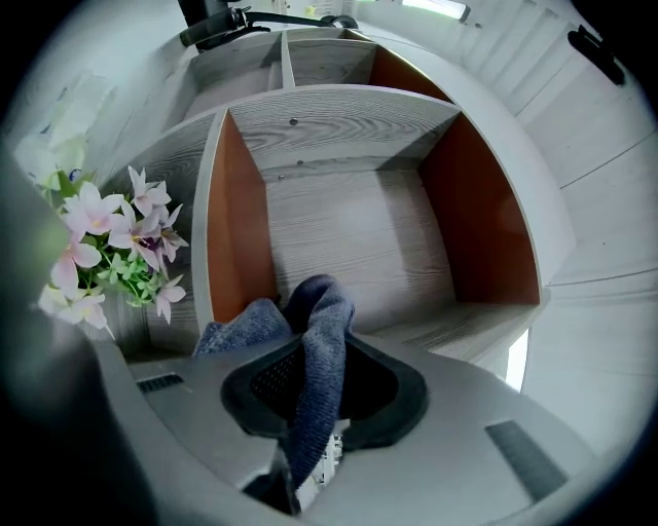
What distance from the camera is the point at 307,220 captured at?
22.7 cm

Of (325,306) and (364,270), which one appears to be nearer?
(325,306)

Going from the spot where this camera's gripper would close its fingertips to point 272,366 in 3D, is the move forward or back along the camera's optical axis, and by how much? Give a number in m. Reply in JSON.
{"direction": "back", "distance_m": 0.045}

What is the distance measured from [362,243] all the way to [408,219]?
9.3 centimetres

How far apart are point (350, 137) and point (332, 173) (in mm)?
74

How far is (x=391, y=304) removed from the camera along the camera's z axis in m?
0.205

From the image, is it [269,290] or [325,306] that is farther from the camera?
[269,290]

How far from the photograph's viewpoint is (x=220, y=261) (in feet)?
0.290

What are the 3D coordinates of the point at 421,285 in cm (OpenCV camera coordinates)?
(13.9, 4.1, 21.3)

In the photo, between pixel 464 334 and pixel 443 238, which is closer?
pixel 464 334

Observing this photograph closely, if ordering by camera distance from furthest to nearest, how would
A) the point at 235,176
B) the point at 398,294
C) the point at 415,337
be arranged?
the point at 398,294, the point at 415,337, the point at 235,176

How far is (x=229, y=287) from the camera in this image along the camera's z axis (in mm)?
94

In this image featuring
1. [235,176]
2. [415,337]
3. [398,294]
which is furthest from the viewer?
[398,294]

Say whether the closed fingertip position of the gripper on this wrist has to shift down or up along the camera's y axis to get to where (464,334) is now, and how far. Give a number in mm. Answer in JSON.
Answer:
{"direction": "down", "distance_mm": 22}

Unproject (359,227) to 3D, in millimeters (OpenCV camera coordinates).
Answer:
(45, -46, 228)

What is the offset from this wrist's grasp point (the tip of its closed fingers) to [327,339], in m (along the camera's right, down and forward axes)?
(0.006, -0.010, -0.030)

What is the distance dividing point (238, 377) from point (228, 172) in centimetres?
14.5

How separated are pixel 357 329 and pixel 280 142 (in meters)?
0.261

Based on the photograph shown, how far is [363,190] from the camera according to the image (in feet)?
0.786

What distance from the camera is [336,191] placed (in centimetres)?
23.7

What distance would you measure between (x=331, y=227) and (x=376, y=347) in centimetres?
17.9

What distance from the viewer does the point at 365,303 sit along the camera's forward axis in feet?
0.672

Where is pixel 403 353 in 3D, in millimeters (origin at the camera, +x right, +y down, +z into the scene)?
(37, 48, 66)

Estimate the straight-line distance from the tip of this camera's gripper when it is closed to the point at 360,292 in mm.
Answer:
113

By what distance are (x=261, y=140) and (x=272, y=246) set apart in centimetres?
14.0

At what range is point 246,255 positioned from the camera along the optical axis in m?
0.131

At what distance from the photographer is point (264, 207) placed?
214 mm
